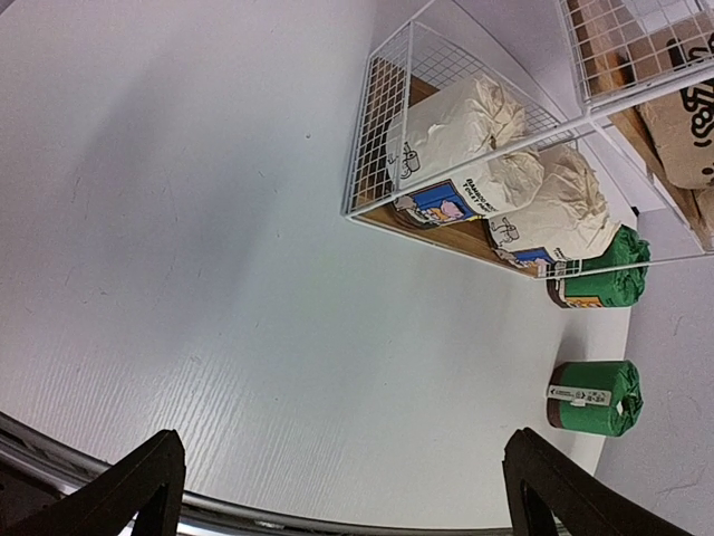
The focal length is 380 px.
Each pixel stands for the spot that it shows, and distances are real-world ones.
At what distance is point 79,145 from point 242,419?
0.26 m

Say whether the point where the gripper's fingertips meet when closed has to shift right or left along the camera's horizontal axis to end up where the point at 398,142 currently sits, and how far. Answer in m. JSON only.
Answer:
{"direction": "right", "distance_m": 0.044}

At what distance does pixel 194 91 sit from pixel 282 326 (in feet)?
0.72

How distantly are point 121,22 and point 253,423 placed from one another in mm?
381

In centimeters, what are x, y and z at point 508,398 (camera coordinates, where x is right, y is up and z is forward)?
(21.0, -17.7, 44.1)

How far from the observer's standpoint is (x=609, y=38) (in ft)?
0.44

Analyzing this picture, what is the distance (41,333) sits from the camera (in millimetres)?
220

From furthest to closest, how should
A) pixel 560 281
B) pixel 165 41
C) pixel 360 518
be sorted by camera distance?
pixel 560 281 > pixel 360 518 > pixel 165 41

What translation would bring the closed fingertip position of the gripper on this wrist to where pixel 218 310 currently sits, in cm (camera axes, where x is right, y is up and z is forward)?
(-10.2, 1.3, 19.7)

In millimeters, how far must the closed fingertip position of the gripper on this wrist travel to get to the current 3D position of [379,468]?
297

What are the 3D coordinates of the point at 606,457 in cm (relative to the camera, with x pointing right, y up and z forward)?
(53.5, -40.2, 58.3)

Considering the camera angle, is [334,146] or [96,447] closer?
[96,447]

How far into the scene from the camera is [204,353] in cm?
28.1

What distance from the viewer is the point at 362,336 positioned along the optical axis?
348 millimetres

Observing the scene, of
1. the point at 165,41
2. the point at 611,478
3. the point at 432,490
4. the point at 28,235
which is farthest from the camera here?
the point at 611,478

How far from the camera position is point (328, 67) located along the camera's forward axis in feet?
1.19

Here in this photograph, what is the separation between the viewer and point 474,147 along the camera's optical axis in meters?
0.26

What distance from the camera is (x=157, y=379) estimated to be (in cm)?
26.1

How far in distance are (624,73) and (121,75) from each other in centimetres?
35.8

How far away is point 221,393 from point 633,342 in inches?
32.26

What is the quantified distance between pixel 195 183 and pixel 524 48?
1.862 ft

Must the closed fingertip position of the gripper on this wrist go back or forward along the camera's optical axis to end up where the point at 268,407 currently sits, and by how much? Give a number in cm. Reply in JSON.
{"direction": "forward", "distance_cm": 20.7}

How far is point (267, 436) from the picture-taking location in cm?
29.6

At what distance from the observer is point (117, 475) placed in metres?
0.07

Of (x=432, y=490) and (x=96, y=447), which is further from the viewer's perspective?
(x=432, y=490)

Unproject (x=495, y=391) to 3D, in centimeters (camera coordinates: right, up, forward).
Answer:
(18.6, -16.1, 43.0)
